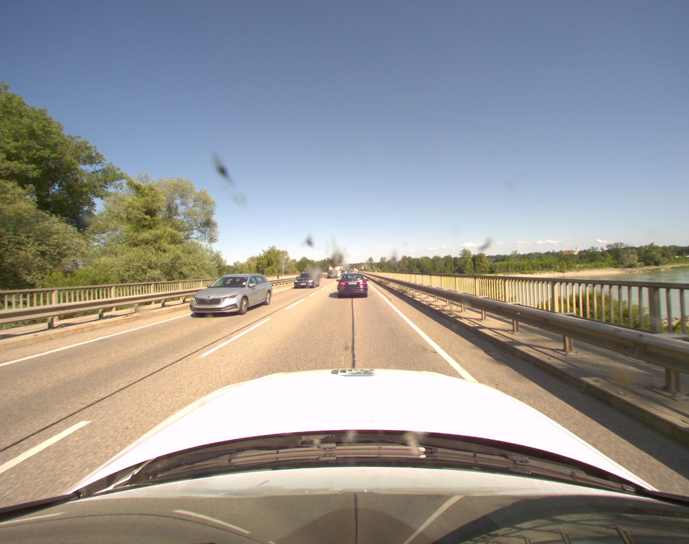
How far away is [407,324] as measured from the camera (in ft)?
24.7

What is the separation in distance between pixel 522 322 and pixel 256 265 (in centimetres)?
3942

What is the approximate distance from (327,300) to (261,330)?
726 cm

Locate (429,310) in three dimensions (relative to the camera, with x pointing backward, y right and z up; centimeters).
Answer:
(-960, 310, -137)

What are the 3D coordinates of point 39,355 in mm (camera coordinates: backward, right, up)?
(-5479, -6107, -1646)

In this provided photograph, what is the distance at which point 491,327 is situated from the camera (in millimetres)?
6089

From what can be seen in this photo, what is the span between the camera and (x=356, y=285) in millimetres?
13954

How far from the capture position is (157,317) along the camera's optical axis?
9982 mm

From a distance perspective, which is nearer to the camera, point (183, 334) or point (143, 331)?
point (183, 334)

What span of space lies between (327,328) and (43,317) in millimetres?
6867

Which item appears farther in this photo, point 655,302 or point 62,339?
point 62,339

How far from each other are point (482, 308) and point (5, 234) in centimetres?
2267

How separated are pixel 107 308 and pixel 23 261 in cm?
1317

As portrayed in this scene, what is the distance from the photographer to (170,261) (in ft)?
81.6

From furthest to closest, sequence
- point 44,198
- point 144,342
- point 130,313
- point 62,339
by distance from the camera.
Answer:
1. point 44,198
2. point 130,313
3. point 62,339
4. point 144,342

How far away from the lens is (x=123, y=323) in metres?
8.53

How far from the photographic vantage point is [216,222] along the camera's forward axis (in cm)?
3395

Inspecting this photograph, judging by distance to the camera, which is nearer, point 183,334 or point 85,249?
point 183,334

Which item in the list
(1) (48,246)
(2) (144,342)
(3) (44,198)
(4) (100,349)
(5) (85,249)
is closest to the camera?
(4) (100,349)

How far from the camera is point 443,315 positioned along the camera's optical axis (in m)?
8.08

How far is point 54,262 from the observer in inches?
702

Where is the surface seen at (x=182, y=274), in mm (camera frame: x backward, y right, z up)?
(-25737, -15414, -210)

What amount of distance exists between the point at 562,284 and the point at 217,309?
963 centimetres
